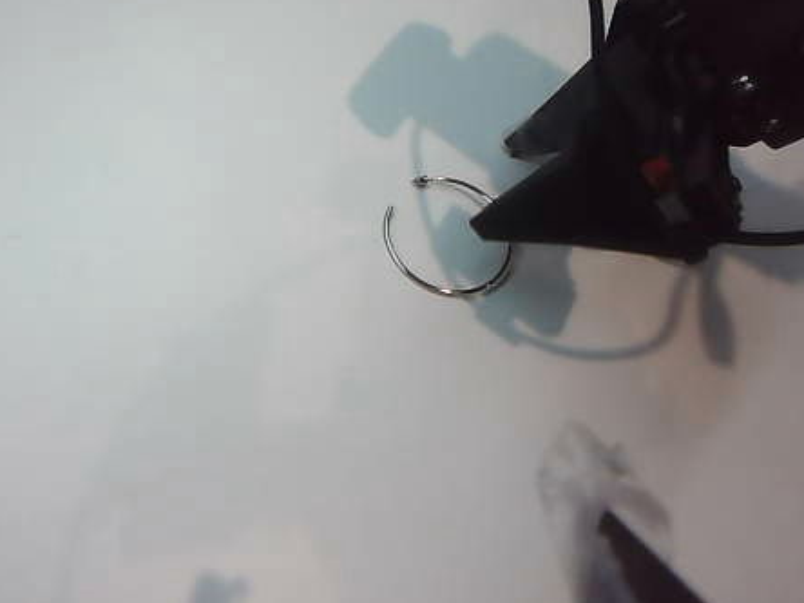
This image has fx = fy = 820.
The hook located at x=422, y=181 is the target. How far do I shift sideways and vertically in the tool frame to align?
Right 0.048 metres, down 0.086 metres
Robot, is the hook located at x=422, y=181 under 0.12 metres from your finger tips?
No
